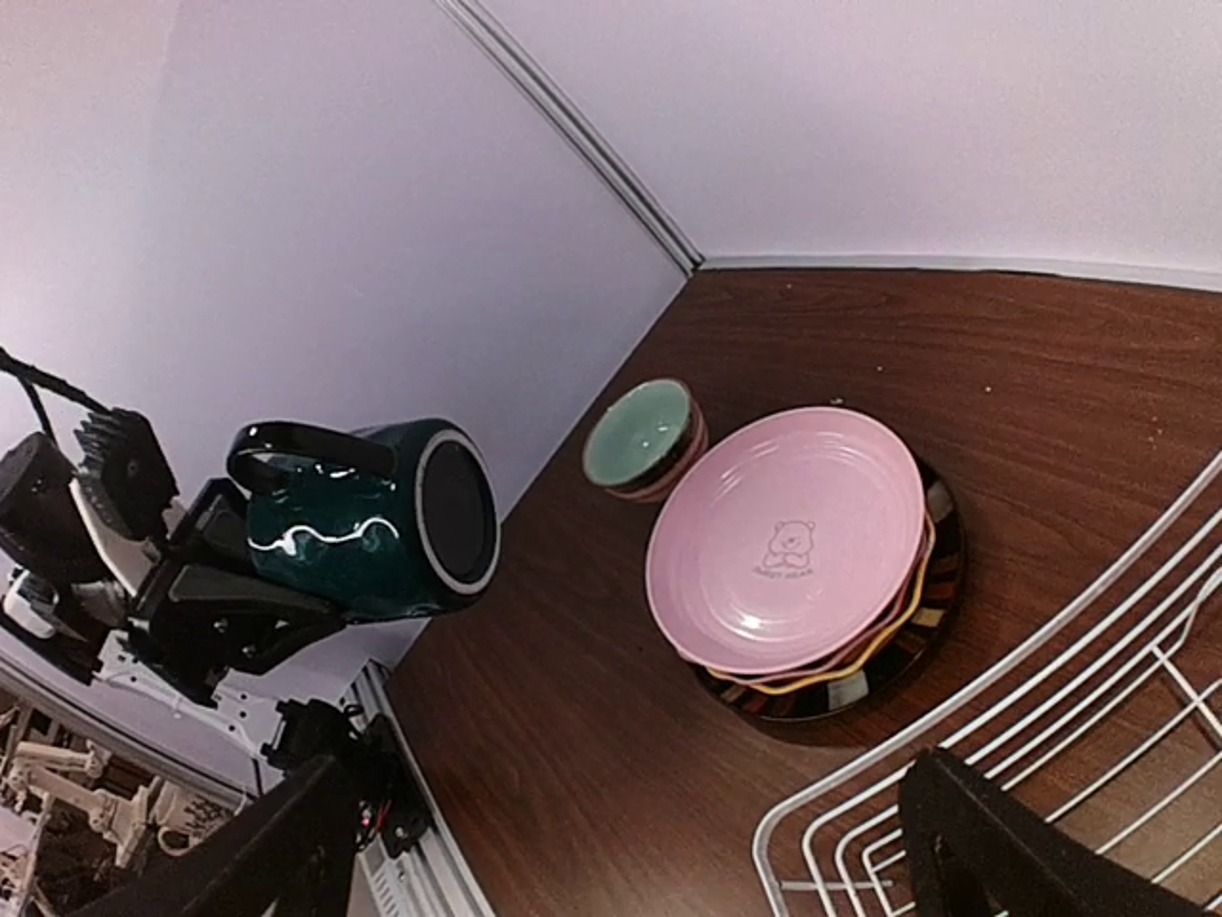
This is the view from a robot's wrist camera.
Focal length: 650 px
(1) Splitting the image down the middle, would the left piece hold less or more of the rack at pixel (1093, 725) than the right piece?
Solution: Less
(2) Pushing the rack at pixel (1093, 725) rightward: does that bring it nearer the image centre?
Solution: No
